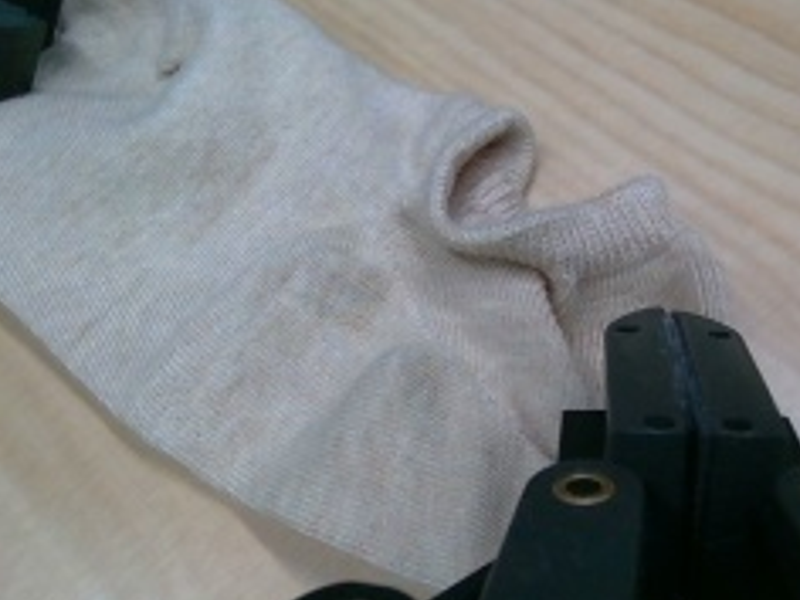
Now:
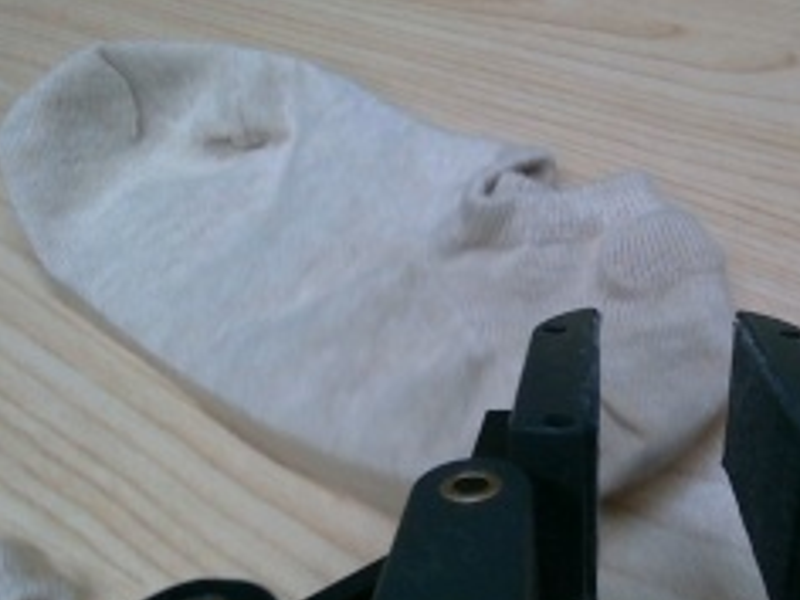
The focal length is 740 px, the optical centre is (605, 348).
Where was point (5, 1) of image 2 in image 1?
out of view
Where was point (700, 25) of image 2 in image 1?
out of view
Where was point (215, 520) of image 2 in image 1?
[588, 159]
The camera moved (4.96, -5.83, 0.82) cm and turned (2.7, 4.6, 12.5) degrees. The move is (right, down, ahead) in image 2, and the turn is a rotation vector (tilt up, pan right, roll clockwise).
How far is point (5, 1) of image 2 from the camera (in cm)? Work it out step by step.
Match in image 1: out of view, so can't triangulate
Depth by eye ≈ 23.1 cm
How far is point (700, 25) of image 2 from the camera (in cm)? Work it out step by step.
Match in image 1: out of view, so can't triangulate
Depth by eye ≈ 20.5 cm
